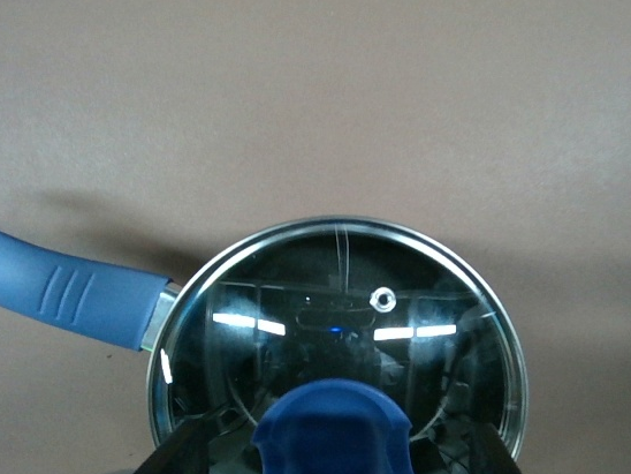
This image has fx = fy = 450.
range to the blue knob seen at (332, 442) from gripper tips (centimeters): 0.7
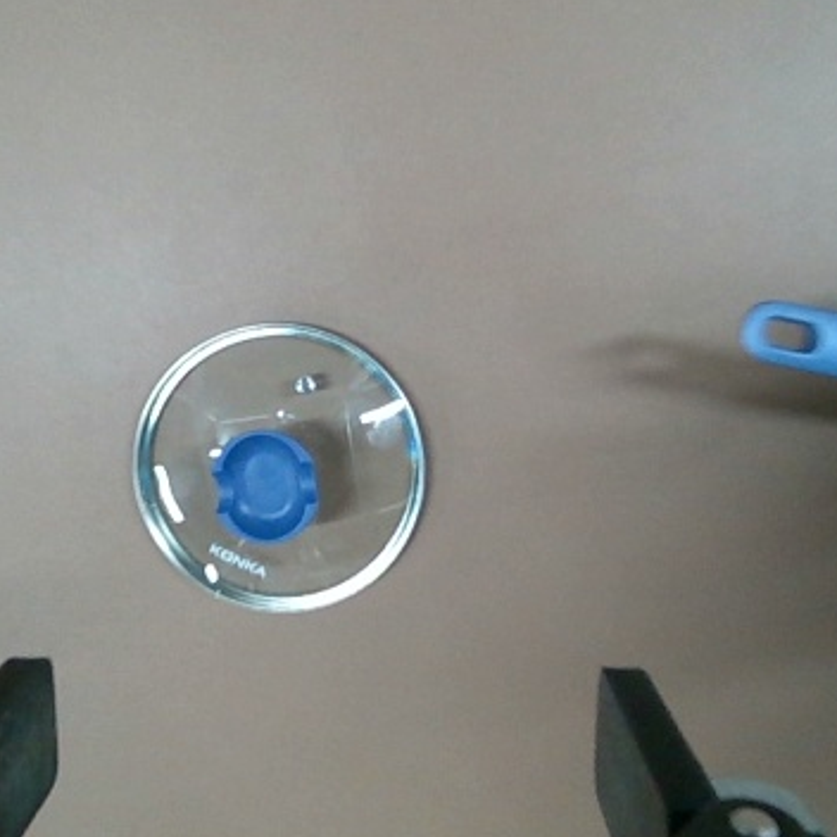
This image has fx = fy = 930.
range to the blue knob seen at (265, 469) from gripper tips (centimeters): 34.0
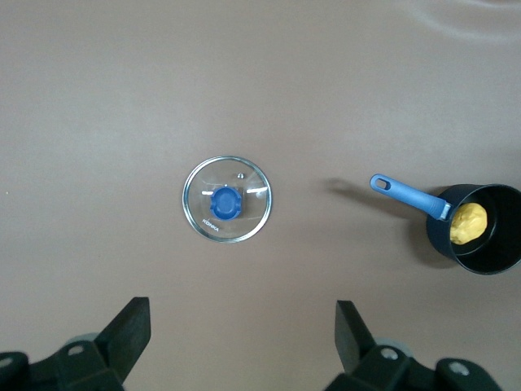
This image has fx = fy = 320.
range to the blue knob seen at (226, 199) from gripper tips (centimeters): 41.1
